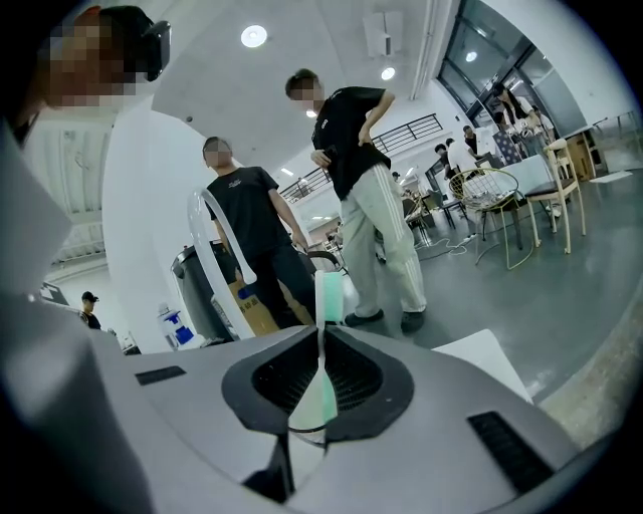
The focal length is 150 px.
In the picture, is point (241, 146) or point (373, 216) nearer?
point (373, 216)

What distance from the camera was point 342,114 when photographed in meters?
0.691

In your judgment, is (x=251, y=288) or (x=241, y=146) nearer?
(x=251, y=288)

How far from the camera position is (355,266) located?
94.8 cm

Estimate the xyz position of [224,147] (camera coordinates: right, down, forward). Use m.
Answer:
(-0.657, -0.702, 0.774)

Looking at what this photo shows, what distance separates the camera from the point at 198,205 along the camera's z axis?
133 mm

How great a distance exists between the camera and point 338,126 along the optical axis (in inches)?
28.84

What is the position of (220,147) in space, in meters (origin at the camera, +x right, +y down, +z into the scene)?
(-0.676, -0.695, 0.757)

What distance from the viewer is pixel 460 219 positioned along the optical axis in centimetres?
243.0

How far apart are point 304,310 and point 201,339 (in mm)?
869

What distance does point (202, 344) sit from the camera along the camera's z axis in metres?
0.190

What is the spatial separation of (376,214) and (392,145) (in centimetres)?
583.1

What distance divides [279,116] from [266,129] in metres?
0.651

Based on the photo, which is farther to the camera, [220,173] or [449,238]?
[449,238]

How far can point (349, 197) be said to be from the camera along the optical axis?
850 millimetres

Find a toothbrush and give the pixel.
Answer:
[329, 294]

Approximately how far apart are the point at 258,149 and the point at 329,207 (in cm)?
369.7

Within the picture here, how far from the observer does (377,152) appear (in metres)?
0.695
